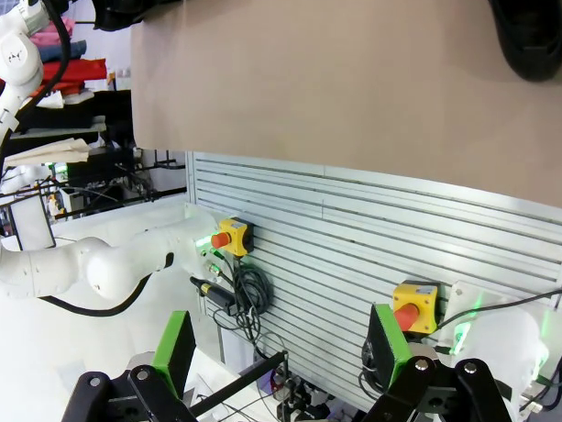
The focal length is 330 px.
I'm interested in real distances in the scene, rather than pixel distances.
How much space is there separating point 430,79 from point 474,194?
0.713 feet

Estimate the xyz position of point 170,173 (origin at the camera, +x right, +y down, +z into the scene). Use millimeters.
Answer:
(-912, -312, 2655)

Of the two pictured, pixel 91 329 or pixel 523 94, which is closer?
pixel 523 94

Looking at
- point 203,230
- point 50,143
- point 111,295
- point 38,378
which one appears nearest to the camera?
point 111,295

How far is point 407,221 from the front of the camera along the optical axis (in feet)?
1.859

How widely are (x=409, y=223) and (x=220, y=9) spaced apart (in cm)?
54.6

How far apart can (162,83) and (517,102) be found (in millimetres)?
759

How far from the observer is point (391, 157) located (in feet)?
1.381

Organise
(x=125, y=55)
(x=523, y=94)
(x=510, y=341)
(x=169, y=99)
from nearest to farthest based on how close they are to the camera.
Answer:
(x=523, y=94) → (x=510, y=341) → (x=169, y=99) → (x=125, y=55)

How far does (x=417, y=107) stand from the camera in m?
0.379

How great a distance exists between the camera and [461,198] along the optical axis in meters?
0.488

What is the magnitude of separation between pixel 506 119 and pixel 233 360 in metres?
1.117

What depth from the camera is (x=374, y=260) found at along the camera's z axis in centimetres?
63.2

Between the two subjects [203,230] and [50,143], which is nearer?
[203,230]

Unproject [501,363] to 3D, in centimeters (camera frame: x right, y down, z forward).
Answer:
(32.4, 22.0, 37.3)

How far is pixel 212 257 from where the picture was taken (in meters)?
0.920

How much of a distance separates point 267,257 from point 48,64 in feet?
5.318

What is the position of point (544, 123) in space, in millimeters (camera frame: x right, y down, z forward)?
(289, -98, 275)

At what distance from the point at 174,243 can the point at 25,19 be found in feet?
2.200

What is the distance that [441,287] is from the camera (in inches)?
21.19

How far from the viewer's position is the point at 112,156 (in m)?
2.849

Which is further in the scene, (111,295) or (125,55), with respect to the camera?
(125,55)

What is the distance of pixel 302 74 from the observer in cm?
48.5
